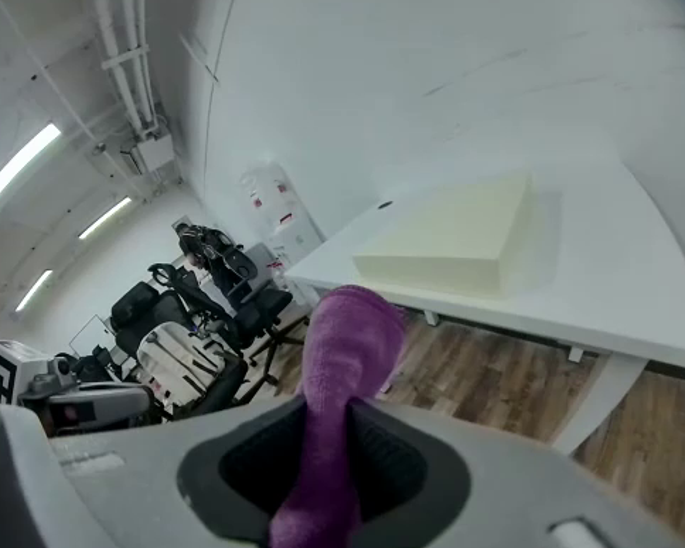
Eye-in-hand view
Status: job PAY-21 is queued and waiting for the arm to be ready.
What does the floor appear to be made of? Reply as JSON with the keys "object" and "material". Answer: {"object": "floor", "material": "wood or wood-look planks"}
Based on this photo, what's the distance between pixel (235, 123) and the purple cloth at (338, 404) in m? Leave out the unit. Answer: 2.11
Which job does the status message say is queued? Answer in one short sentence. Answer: The queued job is PAY-21.
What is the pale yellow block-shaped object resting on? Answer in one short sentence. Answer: It is resting on a white table.
Tell me the distance from the viewpoint to pixel (213, 145). Measure in m. Leave out the unit. Answer: 2.05
Is it more than 8 m from the camera to pixel (137, 223)? True or false? Answer: false
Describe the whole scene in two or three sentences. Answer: A gripper holds a purple, fuzzy-looking item in a tilted view of an indoor room with white walls and strip lights on the ceiling. A white table with a pale yellow block-shaped object stands against the wall on the right. Black office chairs and assorted equipment are on the left.
